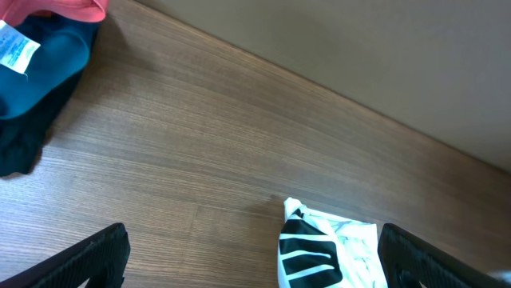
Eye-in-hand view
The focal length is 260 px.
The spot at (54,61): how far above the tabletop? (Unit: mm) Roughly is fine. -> Roughly 89 millimeters
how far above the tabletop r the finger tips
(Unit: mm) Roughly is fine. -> Roughly 304 millimeters
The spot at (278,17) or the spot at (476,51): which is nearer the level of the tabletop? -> The spot at (278,17)
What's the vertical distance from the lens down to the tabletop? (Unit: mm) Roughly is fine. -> Roughly 397 millimeters
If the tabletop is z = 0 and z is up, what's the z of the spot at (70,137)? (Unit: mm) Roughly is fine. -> Roughly 0 millimeters
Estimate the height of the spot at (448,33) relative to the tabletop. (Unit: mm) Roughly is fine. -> Roughly 223 millimeters
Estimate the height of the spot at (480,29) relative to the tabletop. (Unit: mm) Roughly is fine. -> Roughly 249 millimeters
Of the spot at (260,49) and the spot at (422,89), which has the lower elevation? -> The spot at (260,49)
